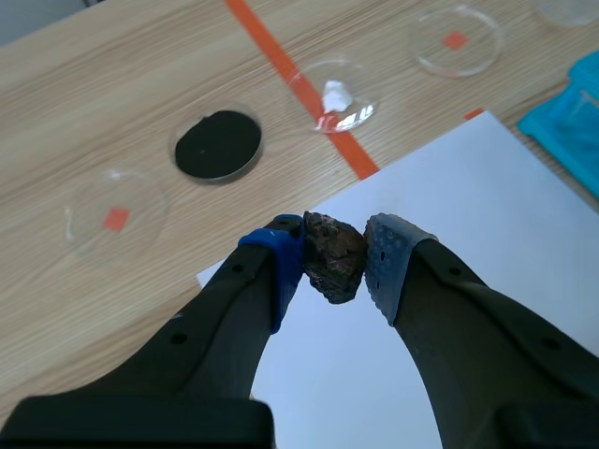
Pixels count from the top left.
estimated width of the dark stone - 22 millimetres
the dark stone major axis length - 32 millimetres
